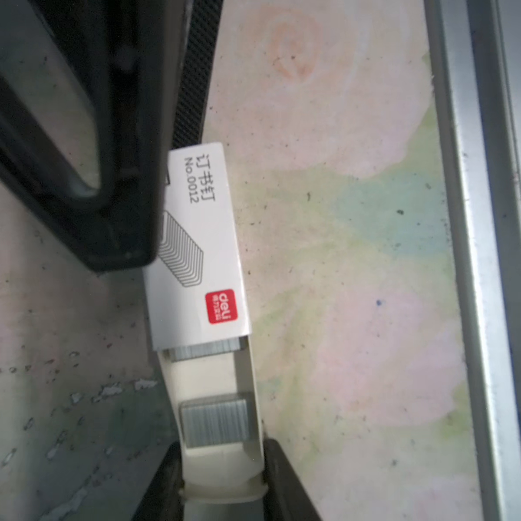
From the sleeve located at (204,235) to the grey staples located at (216,421): what is the 3D move in camera-relative left/right, up/down and forward/back? [meters] Use signs: + is right and up and forward.
0.004, -0.052, 0.003
In camera terms, the target is the sleeve located at (204,235): what left/right, up/down and forward/back move should the card tray located at (208,379) make to get there? [meters] Positive means right and up and forward.
-0.001, 0.041, -0.006
